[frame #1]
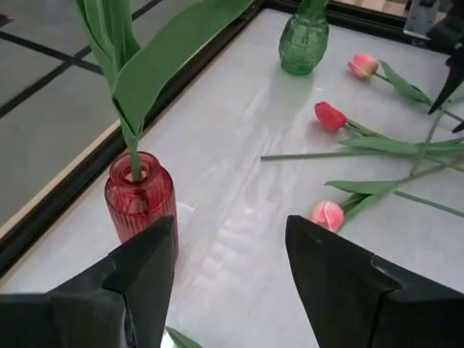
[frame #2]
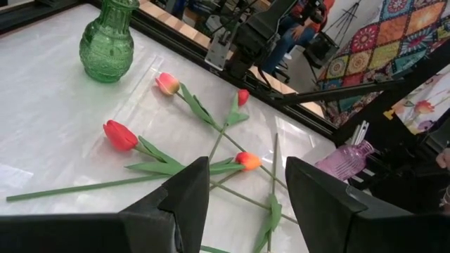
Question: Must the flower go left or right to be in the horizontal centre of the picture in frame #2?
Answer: Right.

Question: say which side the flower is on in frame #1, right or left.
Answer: Right.

